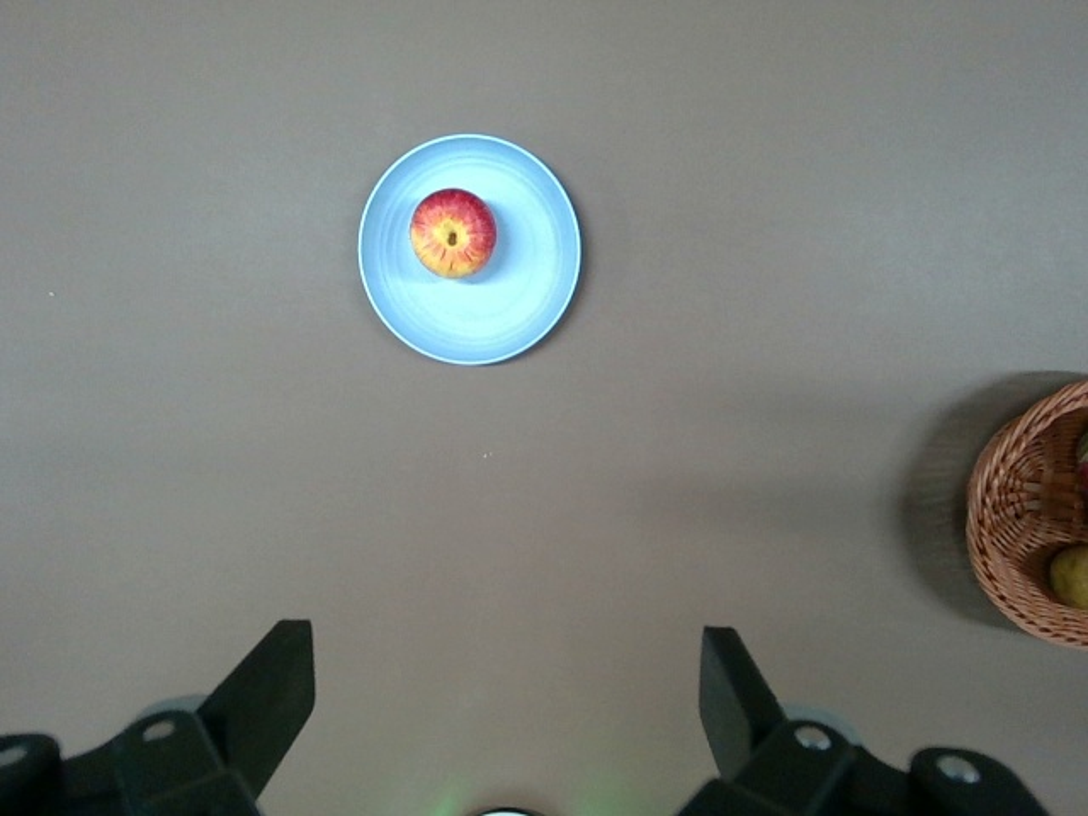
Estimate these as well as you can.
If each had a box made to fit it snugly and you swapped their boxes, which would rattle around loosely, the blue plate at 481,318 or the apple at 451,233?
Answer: the apple
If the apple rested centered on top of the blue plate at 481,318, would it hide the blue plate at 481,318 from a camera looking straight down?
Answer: no
